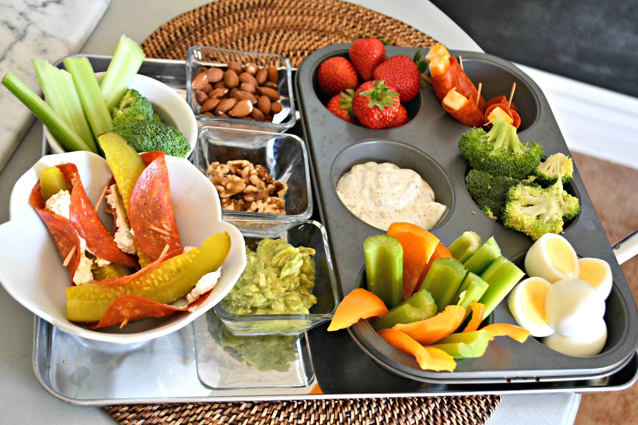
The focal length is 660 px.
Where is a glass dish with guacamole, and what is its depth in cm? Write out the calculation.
Position in the image: (281, 279)
Endpoints: (254, 334), (309, 220)
Apparent size = √((309 − 254)² + (334 − 220)²) = 127 px
Actual size ≈ 10.0 cm
Depth = focal length × actual size / apparent size = 660 × 10.0 / 127 = 52.0 cm
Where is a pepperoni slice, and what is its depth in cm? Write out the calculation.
Position in the image: (140, 310)
Endpoints: (88, 325), (207, 297)
Apparent size = √((207 − 88)² + (325 − 297)²) = 122 px
Actual size ≈ 8.1 cm
Depth = focal length × actual size / apparent size = 660 × 8.1 / 122 = 43.8 cm
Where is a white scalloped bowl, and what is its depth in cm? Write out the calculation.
Position in the image: (160, 105)
Endpoints: (42, 125), (189, 106)
Apparent size = √((189 − 42)² + (125 − 106)²) = 148 px
Actual size ≈ 13.4 cm
Depth = focal length × actual size / apparent size = 660 × 13.4 / 148 = 59.8 cm
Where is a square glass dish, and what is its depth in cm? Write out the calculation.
Position in the image: (321, 280)
Endpoints: (276, 334), (301, 221)
Apparent size = √((301 − 276)² + (334 − 221)²) = 116 px
Actual size ≈ 9.4 cm
Depth = focal length × actual size / apparent size = 660 × 9.4 / 116 = 53.5 cm
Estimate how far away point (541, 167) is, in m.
0.663
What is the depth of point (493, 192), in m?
0.639
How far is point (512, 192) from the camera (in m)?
0.629
